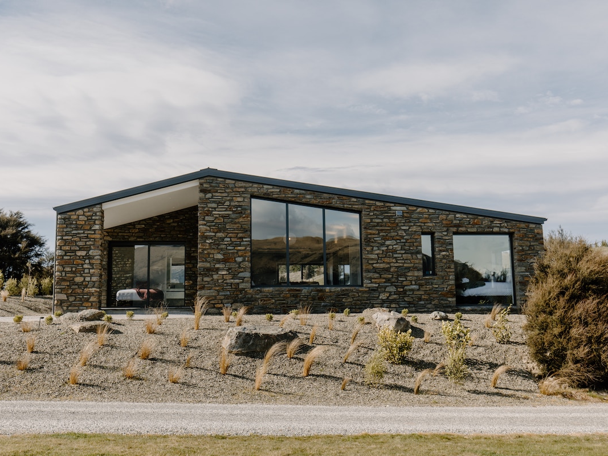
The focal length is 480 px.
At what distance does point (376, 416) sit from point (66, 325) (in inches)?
263

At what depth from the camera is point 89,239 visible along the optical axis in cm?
1299

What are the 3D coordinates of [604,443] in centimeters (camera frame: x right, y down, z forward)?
(369, 265, 607)

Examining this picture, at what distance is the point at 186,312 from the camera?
13.9 m

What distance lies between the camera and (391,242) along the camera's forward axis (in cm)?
1417

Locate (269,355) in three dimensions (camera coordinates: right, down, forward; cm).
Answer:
(-65, 238, 899)

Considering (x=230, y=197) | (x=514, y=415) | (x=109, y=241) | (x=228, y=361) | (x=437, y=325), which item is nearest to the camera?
(x=514, y=415)

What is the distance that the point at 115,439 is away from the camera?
5.27m

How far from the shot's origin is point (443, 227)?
14.4 meters

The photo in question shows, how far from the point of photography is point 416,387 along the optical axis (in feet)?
27.9

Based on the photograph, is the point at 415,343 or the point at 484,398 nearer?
the point at 484,398

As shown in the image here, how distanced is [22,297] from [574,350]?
16.2 m

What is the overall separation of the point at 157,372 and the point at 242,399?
1735 mm

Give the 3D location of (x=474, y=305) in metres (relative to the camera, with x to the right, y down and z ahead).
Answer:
(5.07, 2.30, 14.59)

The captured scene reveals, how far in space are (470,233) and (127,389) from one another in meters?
10.7

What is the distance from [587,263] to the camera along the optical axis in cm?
978

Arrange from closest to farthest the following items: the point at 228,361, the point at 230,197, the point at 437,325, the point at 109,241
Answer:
the point at 228,361
the point at 437,325
the point at 230,197
the point at 109,241

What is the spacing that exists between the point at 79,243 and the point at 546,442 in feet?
38.1

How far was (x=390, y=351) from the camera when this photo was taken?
9.63m

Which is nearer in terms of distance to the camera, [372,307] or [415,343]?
[415,343]

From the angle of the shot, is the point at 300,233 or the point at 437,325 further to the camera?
the point at 300,233

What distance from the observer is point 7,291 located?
54.0 ft

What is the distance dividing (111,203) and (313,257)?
582 centimetres
